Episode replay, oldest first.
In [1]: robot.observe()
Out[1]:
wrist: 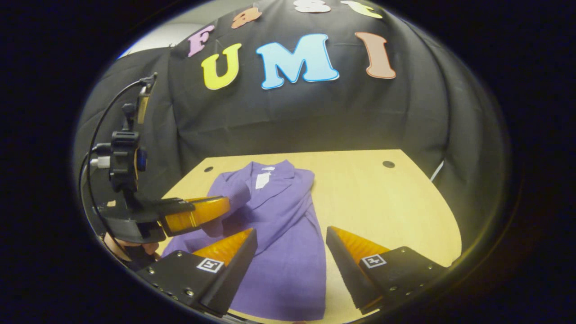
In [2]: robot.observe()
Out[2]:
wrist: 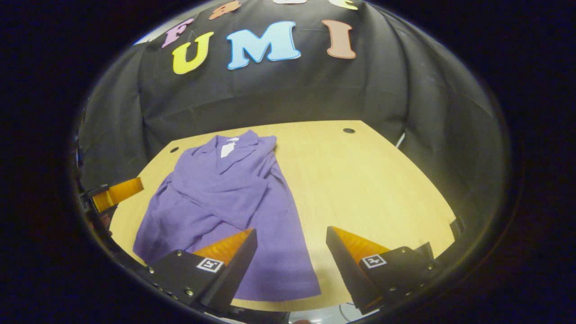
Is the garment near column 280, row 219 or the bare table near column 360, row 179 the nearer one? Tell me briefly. Pretty sure it's the garment.
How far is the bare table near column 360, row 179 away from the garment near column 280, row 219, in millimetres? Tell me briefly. Straight line: 213 mm.
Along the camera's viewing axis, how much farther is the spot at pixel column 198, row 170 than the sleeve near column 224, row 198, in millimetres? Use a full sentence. The spot at pixel column 198, row 170 is farther by 128 mm.
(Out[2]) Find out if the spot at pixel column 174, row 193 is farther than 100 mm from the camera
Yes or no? Yes
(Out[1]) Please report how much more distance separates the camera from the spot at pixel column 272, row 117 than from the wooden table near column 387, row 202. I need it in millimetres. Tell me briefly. My estimate is 309 mm.
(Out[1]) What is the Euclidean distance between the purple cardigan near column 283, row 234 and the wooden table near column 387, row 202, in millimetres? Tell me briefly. About 282 mm.
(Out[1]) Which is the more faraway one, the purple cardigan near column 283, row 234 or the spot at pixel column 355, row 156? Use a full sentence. The farther one is the spot at pixel column 355, row 156.
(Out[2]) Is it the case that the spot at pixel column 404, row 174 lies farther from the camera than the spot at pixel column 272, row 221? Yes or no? Yes
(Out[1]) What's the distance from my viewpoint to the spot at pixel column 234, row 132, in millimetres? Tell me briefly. 711 mm.
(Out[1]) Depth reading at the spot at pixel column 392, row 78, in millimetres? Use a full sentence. The camera is 388 mm from the spot at pixel column 392, row 78.
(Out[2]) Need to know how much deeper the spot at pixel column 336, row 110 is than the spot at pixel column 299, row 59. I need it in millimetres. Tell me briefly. By about 161 mm.
